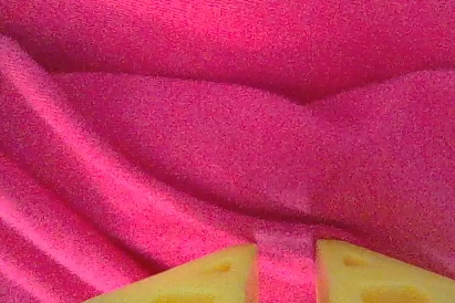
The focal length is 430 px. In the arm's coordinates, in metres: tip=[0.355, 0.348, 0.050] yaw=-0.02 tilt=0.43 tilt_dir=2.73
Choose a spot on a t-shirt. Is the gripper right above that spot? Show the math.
T-shirt: pixel (292, 132)
Going straight down, the gripper lands at: (287, 262)
Gap right in the picture: about -0.003 m
Gap up in the picture: about 0.027 m
Picture right, in the arm's axes = (cos(yaw), sin(yaw)) = (cos(-0.02), sin(-0.02)) = (1.000, -0.020)
Picture up, in the arm's axes = (-sin(yaw), cos(yaw)) = (0.020, 1.000)
Move = gap right * picture right + gap up * picture up = -0.003 * (1.000, -0.020) + 0.027 * (0.020, 1.000) = (-0.002, 0.027) m
Target = tip + move = (0.355, 0.348) + (-0.002, 0.027) = (0.353, 0.375) m
Distance to move = sqrt((-0.002)^2 + 0.027^2) = 0.027 m
Lined up (within 0.02 m)? 0.027 >= 0.02, so no
